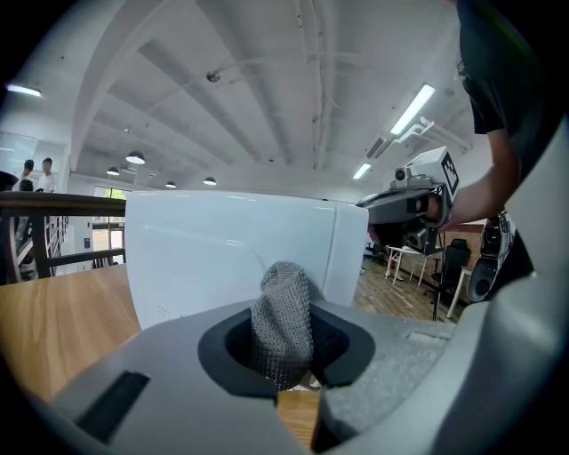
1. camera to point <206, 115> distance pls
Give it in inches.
112.1 in
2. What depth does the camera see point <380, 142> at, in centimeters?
211.1 cm
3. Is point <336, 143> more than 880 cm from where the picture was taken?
nope
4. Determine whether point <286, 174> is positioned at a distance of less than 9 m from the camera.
yep
